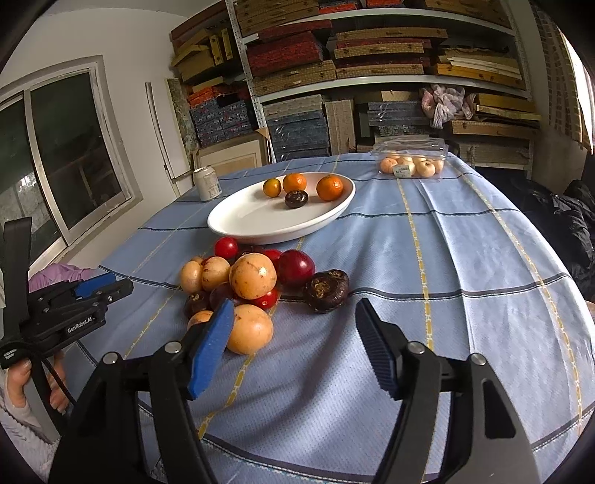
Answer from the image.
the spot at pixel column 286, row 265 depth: 231 mm.
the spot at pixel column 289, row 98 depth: 1269 mm.
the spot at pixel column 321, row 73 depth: 1060 mm.
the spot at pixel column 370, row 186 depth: 425 mm.
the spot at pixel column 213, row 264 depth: 247 mm.
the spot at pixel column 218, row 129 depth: 1531 mm.
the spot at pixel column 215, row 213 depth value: 398 mm.
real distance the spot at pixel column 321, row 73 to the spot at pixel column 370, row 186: 1098 mm.
